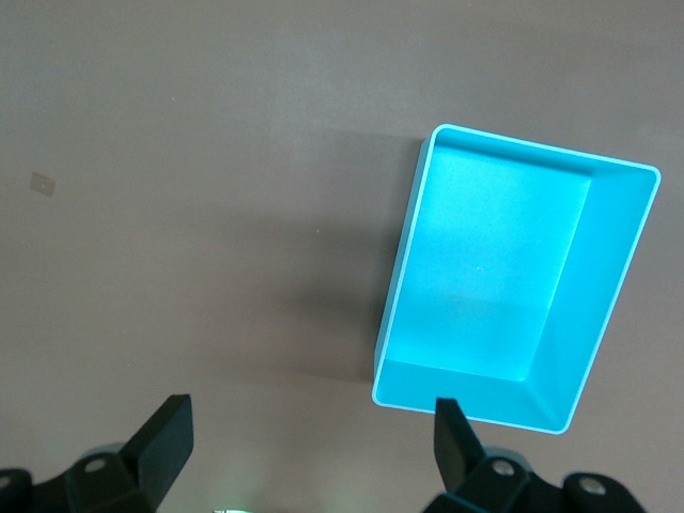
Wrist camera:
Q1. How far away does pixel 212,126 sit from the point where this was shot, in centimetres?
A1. 50.2

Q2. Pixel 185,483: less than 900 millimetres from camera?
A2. Yes.

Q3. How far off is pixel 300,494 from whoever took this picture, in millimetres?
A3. 635

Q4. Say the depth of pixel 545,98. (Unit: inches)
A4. 19.4

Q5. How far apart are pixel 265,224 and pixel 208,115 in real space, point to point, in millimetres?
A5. 148

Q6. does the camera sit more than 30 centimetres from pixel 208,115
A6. Yes.

